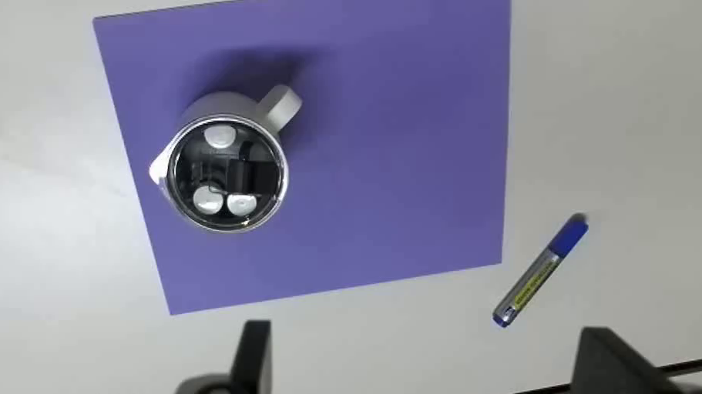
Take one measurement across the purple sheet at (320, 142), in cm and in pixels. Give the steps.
True size: about 32.8 cm
Endpoints: (131, 166), (506, 120)
Size in the image = sqrt((506 - 131)^2 + (166 - 120)^2) = 378 px
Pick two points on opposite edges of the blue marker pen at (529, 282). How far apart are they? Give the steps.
True size: about 13.4 cm
Endpoints: (496, 323), (584, 217)
Size in the image = sqrt((584 - 496)^2 + (323 - 217)^2) = 138 px
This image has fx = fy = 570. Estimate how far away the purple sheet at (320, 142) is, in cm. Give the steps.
Depth = focal length * true size / size in the image = 570 * 32.8 / 378 = 49.5 cm
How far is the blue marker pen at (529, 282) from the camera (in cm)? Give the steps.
Depth = focal length * true size / size in the image = 570 * 13.4 / 138 = 55.3 cm
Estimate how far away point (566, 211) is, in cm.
55.3
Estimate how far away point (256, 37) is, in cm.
44.2
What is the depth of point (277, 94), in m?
0.417
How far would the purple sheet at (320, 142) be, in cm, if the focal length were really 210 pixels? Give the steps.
Depth = focal length * true size / size in the image = 210 * 32.8 / 378 = 18.2 cm
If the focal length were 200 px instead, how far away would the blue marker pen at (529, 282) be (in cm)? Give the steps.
Depth = focal length * true size / size in the image = 200 * 13.4 / 138 = 19.4 cm
